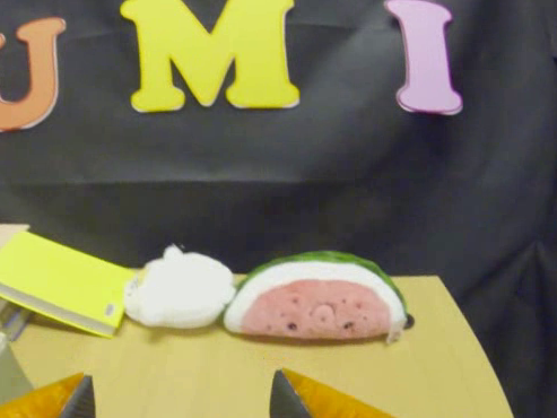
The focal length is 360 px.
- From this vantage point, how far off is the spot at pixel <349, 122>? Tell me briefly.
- About 713 millimetres from the camera.
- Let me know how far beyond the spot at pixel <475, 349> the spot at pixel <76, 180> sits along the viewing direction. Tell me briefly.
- About 192 millimetres.
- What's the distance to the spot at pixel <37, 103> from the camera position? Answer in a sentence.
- It's about 635 millimetres away.
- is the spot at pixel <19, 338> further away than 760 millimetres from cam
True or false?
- False
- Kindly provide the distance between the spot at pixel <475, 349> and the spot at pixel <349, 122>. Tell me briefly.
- Around 541 millimetres.
